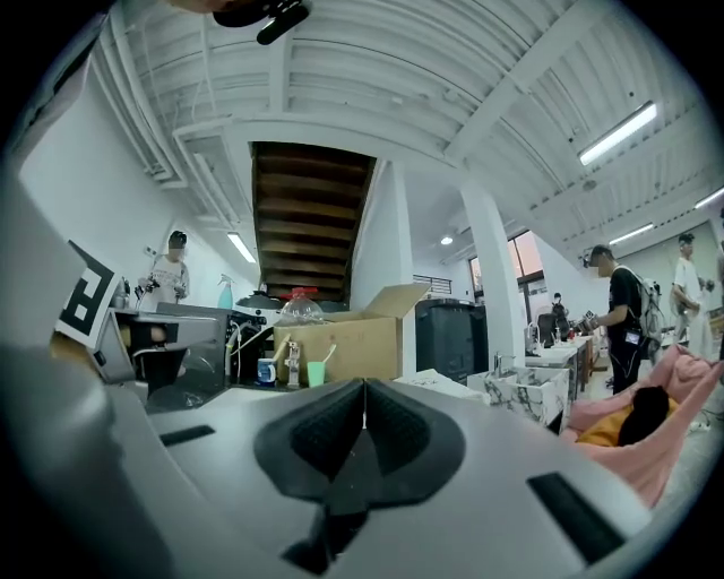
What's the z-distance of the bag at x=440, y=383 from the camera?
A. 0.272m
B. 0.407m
B.
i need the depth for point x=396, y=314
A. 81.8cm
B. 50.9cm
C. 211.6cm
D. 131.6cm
A.
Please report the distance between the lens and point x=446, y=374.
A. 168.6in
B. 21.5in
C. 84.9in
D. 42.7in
D.
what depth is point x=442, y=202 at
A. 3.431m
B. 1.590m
A.
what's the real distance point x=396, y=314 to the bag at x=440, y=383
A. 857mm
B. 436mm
B.
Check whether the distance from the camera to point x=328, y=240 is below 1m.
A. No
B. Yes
A.
